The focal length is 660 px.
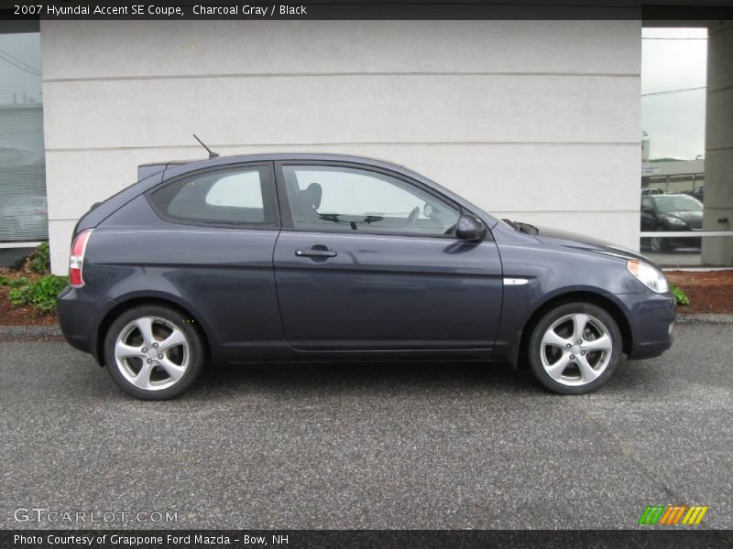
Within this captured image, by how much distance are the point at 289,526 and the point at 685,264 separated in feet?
26.3

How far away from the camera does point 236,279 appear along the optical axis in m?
4.26

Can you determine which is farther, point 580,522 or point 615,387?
point 615,387

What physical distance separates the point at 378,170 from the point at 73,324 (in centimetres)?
226

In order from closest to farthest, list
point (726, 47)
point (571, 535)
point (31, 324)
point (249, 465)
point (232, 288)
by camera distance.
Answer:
point (571, 535) → point (249, 465) → point (232, 288) → point (31, 324) → point (726, 47)

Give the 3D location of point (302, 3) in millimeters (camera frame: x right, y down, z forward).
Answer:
(-766, -3268, 7926)

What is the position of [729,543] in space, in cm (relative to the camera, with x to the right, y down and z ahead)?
(145, 108, 263)

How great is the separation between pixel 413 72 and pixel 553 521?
6.36 meters

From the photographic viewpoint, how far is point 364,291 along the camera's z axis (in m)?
4.27

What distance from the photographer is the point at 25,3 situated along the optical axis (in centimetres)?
823

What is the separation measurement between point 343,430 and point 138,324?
154 centimetres

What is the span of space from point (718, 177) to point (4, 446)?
9495mm

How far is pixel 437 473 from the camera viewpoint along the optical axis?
329 cm

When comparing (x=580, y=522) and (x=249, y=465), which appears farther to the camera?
(x=249, y=465)

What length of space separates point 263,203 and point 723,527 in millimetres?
3129

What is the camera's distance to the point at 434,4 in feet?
26.3

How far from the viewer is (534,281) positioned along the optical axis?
428 centimetres

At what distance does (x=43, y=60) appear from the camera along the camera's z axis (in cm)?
803

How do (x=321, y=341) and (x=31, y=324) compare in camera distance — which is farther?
(x=31, y=324)

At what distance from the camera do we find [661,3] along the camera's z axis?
8570mm

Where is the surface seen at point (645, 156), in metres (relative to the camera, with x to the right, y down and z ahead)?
(3.89, -1.64, 9.18)

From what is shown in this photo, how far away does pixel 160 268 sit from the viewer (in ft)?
14.0

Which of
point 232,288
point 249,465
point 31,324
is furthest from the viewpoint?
point 31,324
